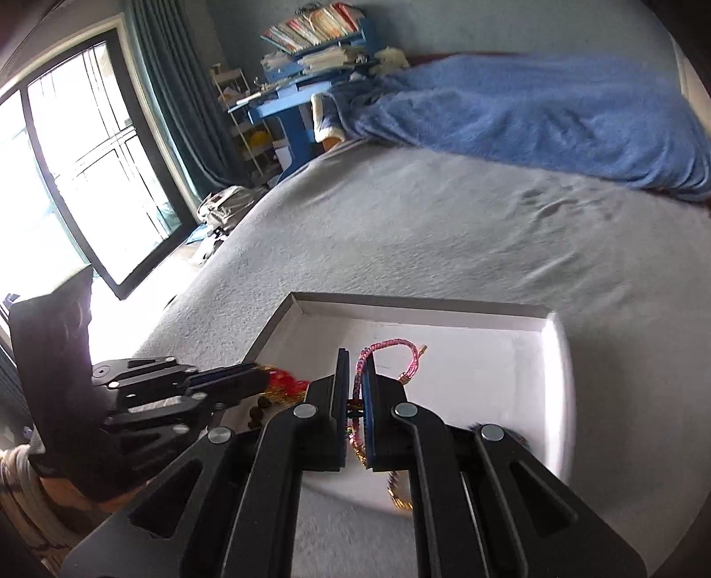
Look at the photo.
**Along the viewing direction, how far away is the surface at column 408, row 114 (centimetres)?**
70.9 centimetres

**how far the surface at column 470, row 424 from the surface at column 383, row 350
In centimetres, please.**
11.5 centimetres

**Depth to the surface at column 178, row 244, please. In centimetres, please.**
177.8 centimetres

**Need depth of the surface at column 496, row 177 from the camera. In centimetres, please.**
51.4 centimetres

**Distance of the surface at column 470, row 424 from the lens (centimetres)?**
19.1 centimetres

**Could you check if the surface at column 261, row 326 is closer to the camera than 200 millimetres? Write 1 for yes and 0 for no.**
0

